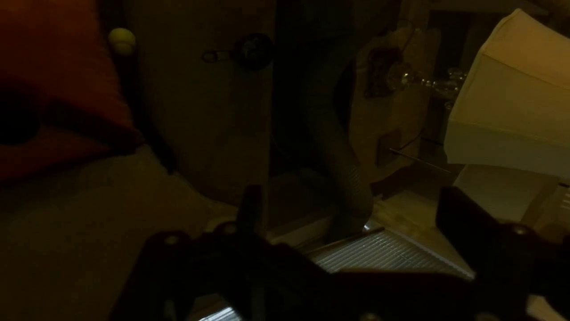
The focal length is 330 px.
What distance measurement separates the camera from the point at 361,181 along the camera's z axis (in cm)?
128.0

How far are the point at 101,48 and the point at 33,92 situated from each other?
15.6cm

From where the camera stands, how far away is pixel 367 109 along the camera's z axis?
1.301 metres

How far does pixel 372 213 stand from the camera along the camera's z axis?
1.535 meters

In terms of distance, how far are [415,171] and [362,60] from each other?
2.884 feet

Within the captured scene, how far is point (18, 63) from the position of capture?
60.9cm

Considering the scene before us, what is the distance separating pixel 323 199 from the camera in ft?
4.966

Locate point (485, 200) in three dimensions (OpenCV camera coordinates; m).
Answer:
(0.617, 0.121, 1.020)

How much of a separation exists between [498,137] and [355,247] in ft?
2.307

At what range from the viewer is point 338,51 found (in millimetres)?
1016

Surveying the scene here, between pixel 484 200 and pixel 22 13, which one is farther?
pixel 484 200

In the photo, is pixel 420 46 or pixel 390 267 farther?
pixel 420 46

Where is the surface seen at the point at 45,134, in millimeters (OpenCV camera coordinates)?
(-496, -56, 670)

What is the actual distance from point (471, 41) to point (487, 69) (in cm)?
98.9

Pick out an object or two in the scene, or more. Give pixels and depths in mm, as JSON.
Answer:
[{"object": "orange cushion", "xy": [58, 63], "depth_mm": 645}]

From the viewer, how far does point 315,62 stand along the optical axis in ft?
3.342

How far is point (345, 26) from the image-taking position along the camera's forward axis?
2.760 ft

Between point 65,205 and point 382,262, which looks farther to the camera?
point 382,262
